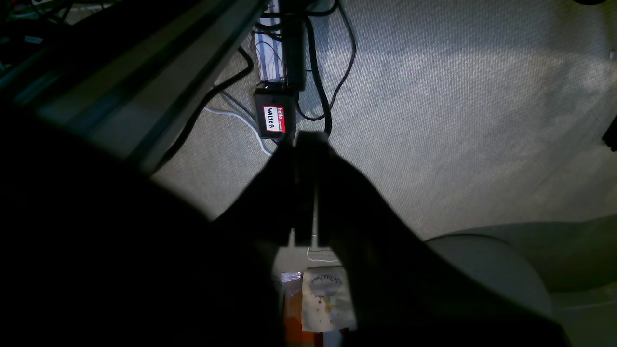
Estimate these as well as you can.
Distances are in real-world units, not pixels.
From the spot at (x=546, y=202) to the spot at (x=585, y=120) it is 0.389 m.
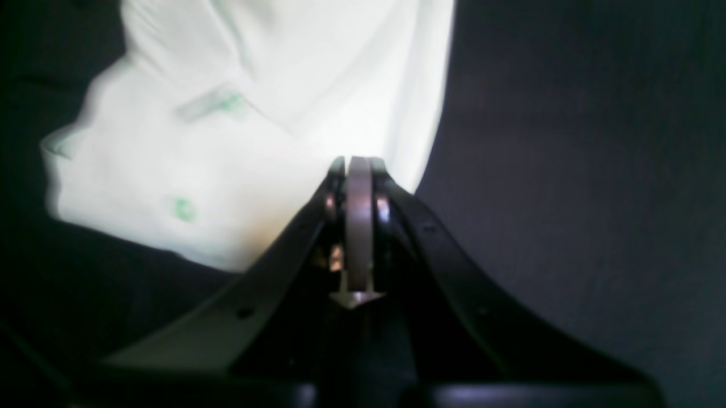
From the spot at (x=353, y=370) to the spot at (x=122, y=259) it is 0.189 m.
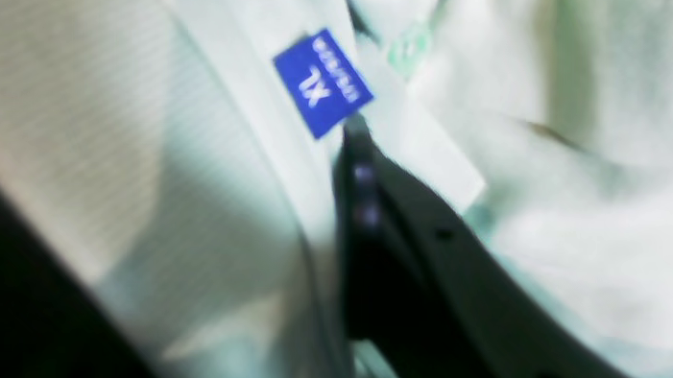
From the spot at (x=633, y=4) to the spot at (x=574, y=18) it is 0.013 m.
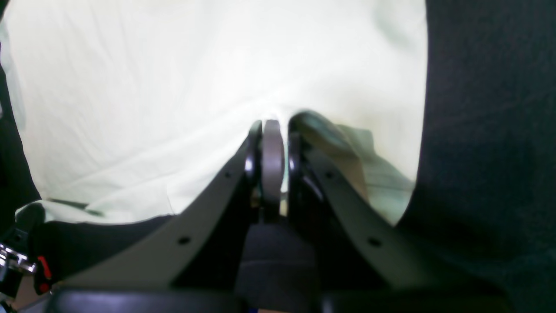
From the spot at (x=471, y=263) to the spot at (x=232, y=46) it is 0.232 m.
